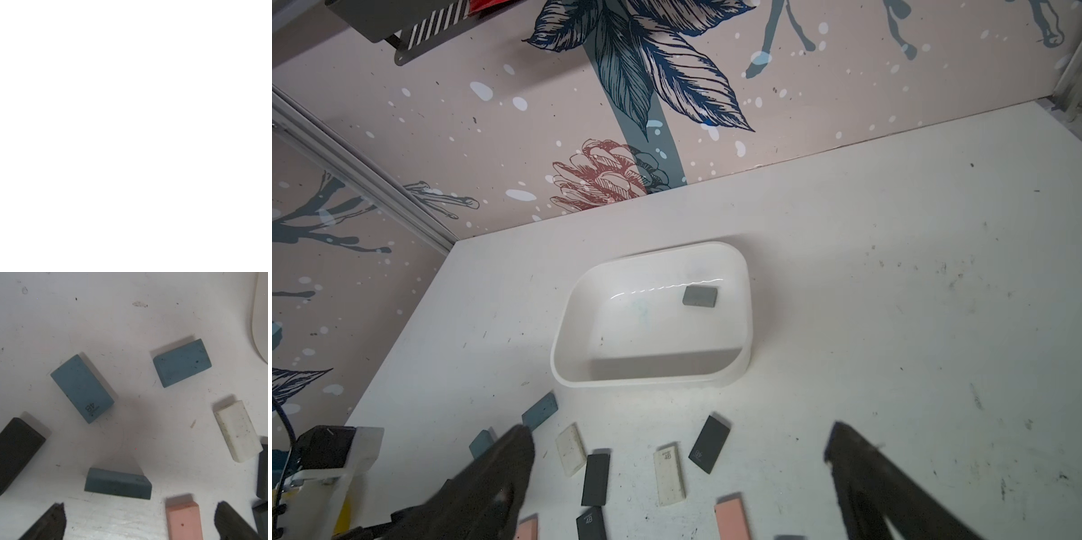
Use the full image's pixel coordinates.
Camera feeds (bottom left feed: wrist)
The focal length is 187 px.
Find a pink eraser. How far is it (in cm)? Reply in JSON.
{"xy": [186, 536], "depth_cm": 14.1}
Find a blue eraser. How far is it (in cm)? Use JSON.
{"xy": [117, 483], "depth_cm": 12.1}
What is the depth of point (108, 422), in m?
0.147
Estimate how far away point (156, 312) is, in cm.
16.3
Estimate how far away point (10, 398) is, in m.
0.137
